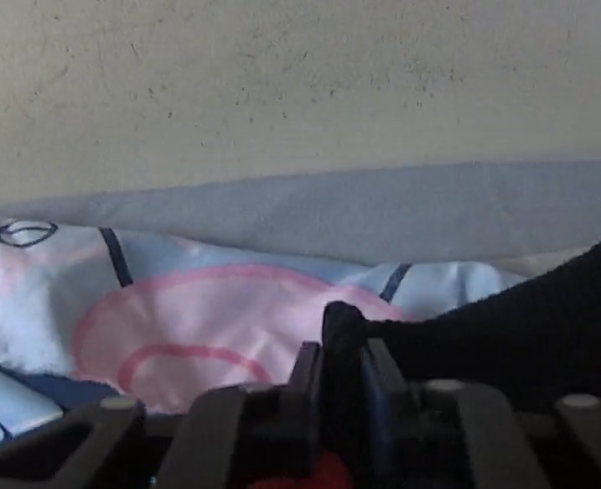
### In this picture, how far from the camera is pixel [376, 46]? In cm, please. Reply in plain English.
It's 23.1 cm away.

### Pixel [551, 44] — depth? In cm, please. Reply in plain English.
Close to 24.6 cm.

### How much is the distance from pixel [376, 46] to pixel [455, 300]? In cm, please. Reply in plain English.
Just about 10.1 cm.

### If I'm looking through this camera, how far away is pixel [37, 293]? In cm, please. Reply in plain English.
Around 17.8 cm.

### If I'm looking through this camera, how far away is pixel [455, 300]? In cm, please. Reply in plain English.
The depth is 20.4 cm.

